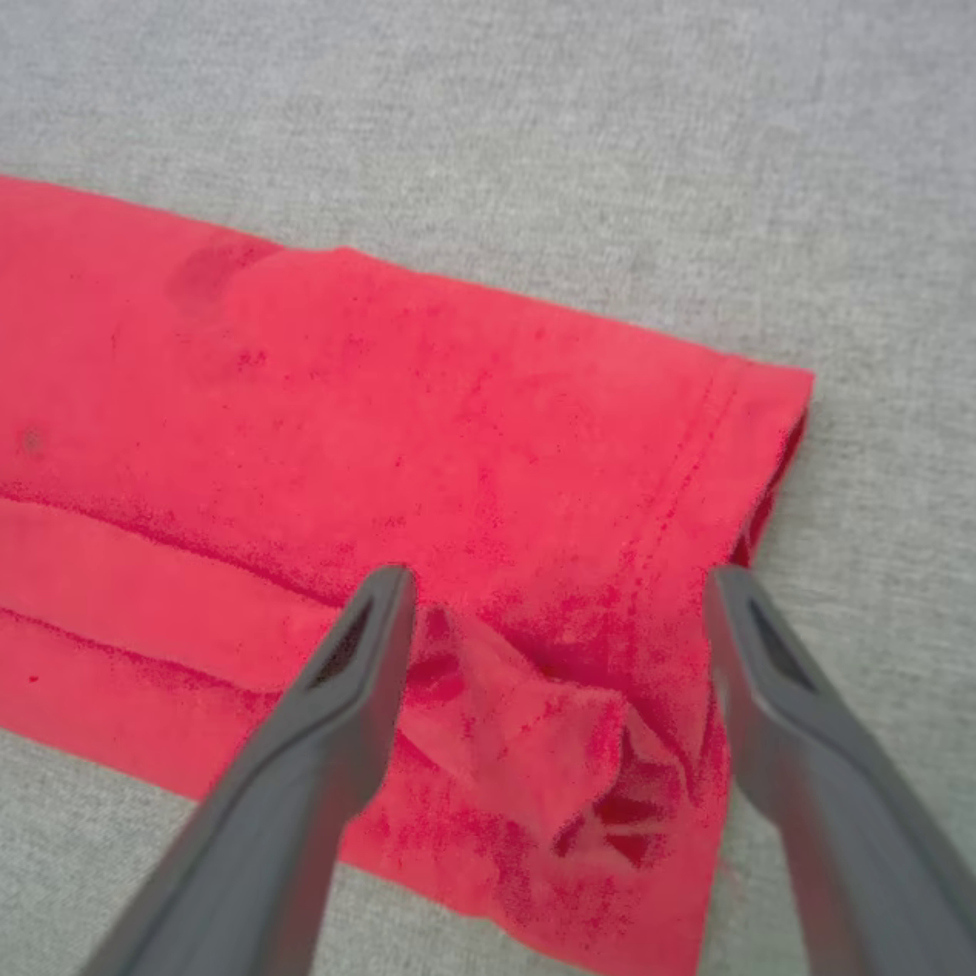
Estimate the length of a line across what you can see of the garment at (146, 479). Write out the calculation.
Real size ≈ 12.6 cm
Edges: (72, 752), (216, 228)
Apparent size = √((216 - 72)² + (752 - 228)²) = 543 px
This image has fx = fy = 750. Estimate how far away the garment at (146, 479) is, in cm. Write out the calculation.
Depth = focal length × real size / apparent size = 750 × 12.6 / 543 = 17.4 cm
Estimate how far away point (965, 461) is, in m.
0.143
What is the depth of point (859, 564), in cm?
14.1
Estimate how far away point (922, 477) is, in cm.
14.3
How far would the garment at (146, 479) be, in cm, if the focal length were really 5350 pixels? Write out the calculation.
Depth = focal length × real size / apparent size = 5350 × 12.6 / 543 = 124.1 cm
